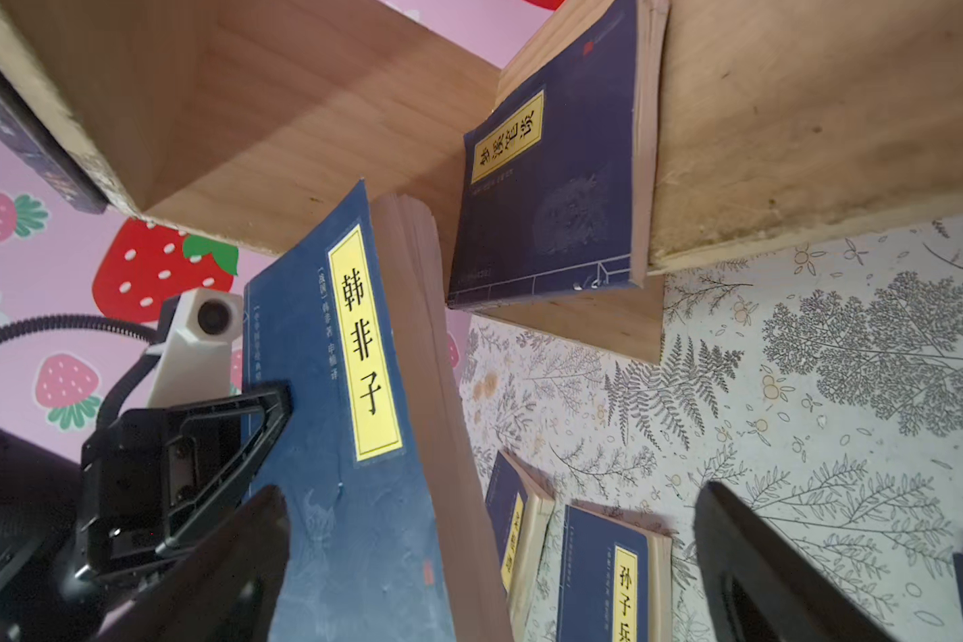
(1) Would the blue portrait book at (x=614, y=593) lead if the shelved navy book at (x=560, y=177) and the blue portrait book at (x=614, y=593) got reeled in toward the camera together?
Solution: no
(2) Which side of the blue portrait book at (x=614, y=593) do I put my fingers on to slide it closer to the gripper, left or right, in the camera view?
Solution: right
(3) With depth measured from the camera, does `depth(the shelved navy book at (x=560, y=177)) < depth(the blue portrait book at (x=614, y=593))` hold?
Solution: yes
